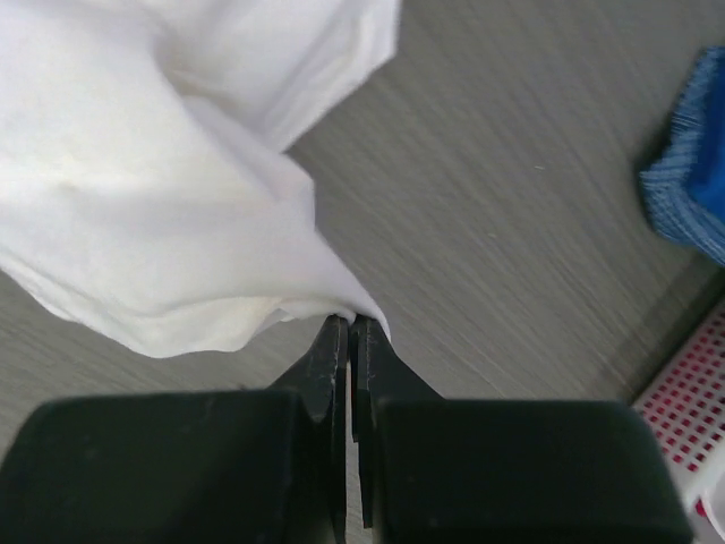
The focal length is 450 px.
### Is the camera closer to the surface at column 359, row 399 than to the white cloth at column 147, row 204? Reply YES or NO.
YES.

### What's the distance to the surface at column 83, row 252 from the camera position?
14.7 cm or so.

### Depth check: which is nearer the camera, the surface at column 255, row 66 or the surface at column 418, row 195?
The surface at column 255, row 66 is nearer the lens.

